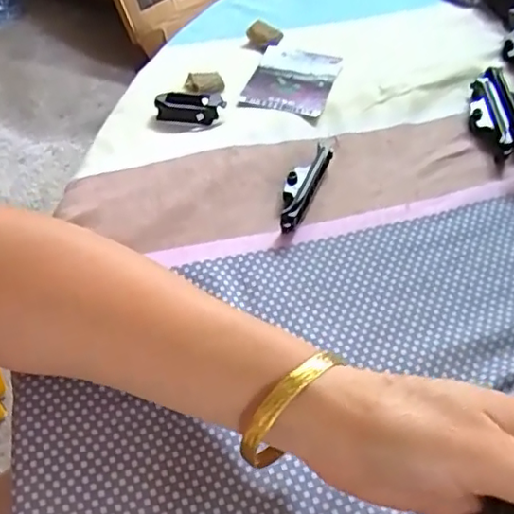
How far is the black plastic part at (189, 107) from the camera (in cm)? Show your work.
Endpoints: (154, 101), (223, 106)
Actual size: about 4.9 cm
Size in the image = sqrt((223 - 154)^2 + (106 - 101)^2) = 69 px
Focal length: about 580 px
Depth = focal length * actual size / size in the image = 580 * 4.9 / 69 = 41.2 cm
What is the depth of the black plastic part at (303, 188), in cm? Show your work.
Endpoints: (328, 142), (283, 233)
Actual size: about 6.6 cm
Size in the image = sqrt((328 - 283)^2 + (233 - 142)^2) = 102 px
Depth = focal length * actual size / size in the image = 580 * 6.6 / 102 = 37.5 cm
